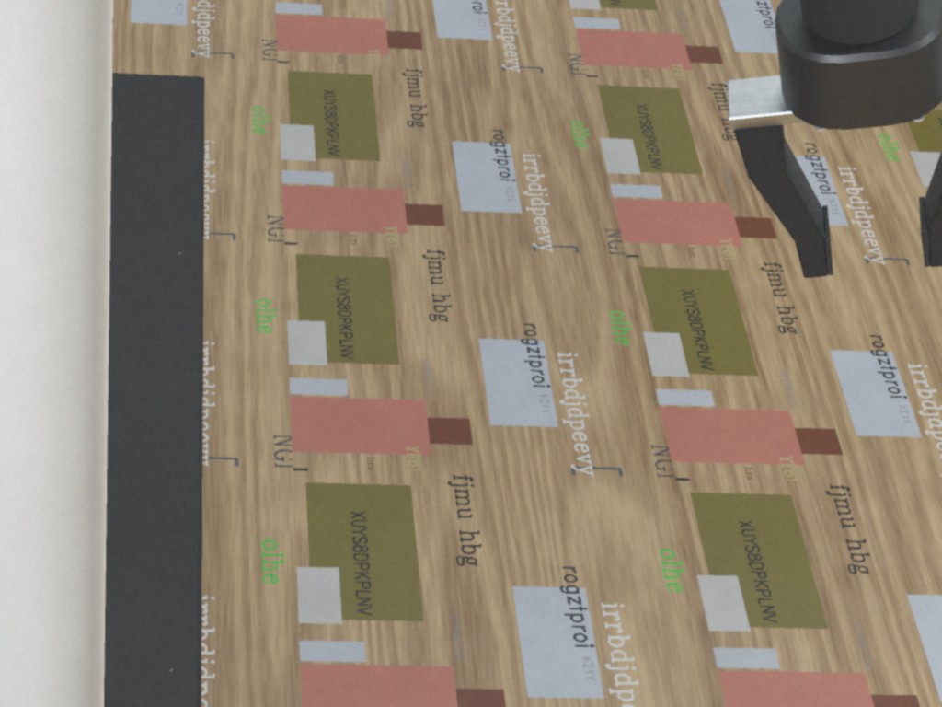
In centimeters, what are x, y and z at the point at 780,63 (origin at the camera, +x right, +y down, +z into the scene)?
(11.0, -10.3, 88.5)

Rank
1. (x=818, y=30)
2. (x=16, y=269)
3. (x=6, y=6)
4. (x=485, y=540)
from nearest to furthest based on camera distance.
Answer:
(x=6, y=6)
(x=16, y=269)
(x=818, y=30)
(x=485, y=540)

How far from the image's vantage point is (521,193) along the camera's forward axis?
2631mm

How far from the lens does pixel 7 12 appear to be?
0.544 metres

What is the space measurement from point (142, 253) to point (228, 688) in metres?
0.797

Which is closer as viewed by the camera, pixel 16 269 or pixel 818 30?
pixel 16 269

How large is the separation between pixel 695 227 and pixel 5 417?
2.037 metres

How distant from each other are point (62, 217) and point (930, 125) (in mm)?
2339

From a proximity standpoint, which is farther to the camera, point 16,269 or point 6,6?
point 16,269

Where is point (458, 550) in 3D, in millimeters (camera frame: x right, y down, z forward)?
(-11, 172, 2178)

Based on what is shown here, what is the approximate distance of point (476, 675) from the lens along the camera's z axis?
2.059m

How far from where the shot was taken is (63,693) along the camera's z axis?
67.8 cm

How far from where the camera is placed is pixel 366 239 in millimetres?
2536

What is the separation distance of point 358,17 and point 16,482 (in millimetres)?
2300

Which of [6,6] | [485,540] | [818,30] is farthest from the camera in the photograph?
[485,540]

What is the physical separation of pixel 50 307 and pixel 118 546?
53.0cm

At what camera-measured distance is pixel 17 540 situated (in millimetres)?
639

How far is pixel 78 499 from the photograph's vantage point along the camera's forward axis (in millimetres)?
638

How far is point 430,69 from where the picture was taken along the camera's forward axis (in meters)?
2.812

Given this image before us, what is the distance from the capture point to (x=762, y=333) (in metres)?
2.478

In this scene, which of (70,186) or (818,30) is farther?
(818,30)

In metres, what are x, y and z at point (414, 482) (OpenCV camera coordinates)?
(-0.051, 0.116, 2.244)

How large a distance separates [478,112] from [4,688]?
2112 mm
